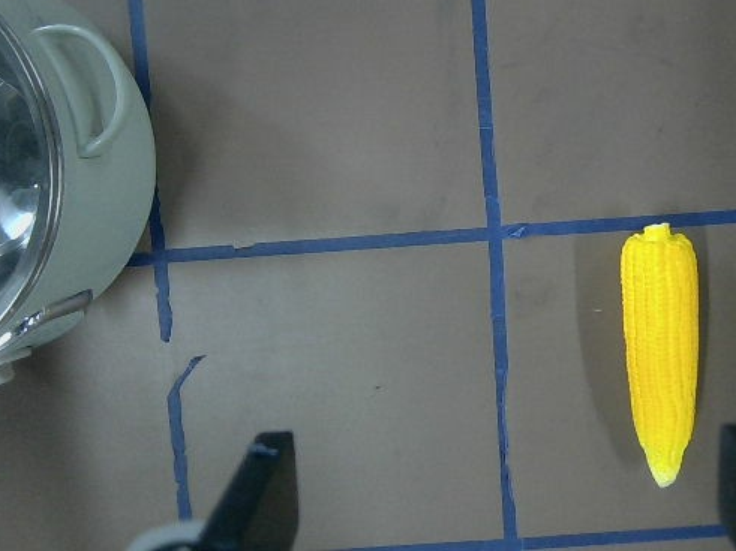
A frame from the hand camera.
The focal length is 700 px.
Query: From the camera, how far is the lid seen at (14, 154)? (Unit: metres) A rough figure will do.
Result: 0.46 m
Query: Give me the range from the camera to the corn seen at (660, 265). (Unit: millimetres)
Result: 461 mm
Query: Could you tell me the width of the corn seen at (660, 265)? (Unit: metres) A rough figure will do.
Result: 0.05 m
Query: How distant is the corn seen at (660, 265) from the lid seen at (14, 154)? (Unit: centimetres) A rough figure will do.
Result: 43 cm
